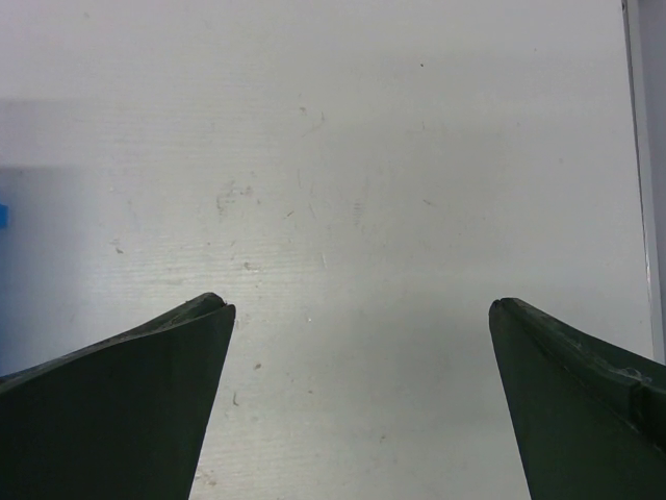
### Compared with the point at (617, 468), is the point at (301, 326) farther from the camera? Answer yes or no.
yes

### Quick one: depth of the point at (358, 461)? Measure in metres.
About 0.330 meters.

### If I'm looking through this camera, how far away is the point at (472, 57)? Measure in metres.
0.363 meters from the camera.

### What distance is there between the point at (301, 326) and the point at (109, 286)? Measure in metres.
My estimate is 0.142 meters.

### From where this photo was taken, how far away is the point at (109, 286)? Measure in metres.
About 0.341 meters from the camera.

